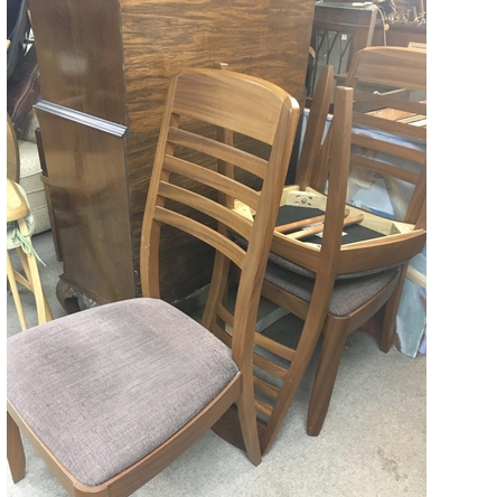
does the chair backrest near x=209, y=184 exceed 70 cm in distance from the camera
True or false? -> True.
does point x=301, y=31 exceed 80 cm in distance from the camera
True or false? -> True.
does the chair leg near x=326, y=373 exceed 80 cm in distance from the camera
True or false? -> True.
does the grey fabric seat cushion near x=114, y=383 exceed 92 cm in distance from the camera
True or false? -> True.
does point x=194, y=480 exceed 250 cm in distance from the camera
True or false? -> False.
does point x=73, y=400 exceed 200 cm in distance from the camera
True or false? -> False.
